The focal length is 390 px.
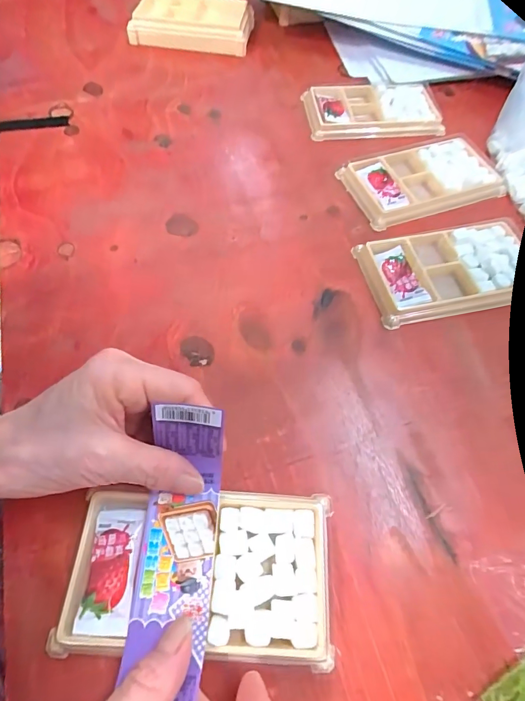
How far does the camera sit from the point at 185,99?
1.392ft

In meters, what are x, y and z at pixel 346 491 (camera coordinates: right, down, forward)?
(0.050, 0.084, 0.231)

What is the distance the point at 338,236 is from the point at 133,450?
0.240m

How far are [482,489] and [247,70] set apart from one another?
1.592ft

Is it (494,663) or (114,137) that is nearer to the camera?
(494,663)

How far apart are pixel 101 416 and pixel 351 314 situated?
0.190 m

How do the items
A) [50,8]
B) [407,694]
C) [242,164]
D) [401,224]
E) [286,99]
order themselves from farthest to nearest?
[50,8] > [286,99] > [242,164] > [401,224] > [407,694]

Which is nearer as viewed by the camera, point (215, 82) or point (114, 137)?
point (114, 137)

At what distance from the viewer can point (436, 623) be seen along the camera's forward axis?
201mm

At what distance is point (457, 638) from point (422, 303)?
0.663 feet

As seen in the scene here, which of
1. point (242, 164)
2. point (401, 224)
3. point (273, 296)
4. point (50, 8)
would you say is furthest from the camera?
point (50, 8)

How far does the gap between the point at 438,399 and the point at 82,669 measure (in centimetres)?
24.9

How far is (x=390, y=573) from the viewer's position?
21.1cm

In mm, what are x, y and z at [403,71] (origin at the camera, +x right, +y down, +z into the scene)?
(163, -322, 448)

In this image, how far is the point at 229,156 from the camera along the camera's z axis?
38.4 centimetres

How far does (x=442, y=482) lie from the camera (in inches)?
9.28

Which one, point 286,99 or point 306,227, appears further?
point 286,99

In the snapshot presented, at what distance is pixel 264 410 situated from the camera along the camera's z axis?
0.830 ft

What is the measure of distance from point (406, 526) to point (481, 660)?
0.218 ft

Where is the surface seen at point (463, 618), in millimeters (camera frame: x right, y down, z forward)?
(105, 140, 202)

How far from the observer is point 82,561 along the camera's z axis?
0.653ft

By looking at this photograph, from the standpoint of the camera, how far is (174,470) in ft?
0.652

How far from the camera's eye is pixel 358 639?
0.195 meters
